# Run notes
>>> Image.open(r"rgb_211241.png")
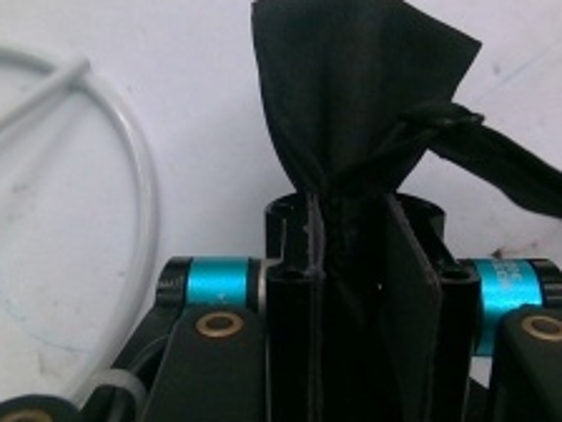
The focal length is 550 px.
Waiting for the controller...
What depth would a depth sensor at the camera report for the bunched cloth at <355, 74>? approx. 9.2 centimeters
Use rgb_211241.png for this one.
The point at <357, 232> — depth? approx. 9.2 centimeters
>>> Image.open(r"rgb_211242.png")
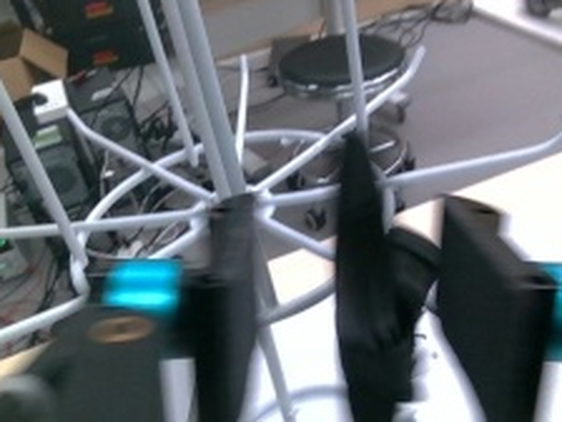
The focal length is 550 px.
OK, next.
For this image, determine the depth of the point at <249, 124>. approx. 206.2 centimeters
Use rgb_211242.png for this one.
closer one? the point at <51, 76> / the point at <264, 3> the point at <264, 3>
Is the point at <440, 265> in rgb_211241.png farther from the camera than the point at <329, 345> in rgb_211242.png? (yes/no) no
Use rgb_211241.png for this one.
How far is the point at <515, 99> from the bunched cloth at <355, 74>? approx. 8.9 centimeters
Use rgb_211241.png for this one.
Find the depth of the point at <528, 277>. approx. 8.1 centimeters
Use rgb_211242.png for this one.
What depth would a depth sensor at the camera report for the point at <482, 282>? approx. 8.3 centimeters
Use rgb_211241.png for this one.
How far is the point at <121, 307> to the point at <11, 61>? approx. 9.6 centimeters
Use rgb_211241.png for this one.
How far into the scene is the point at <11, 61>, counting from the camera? approx. 18.4 centimeters
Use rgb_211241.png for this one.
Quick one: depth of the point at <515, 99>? approx. 16.0 centimeters
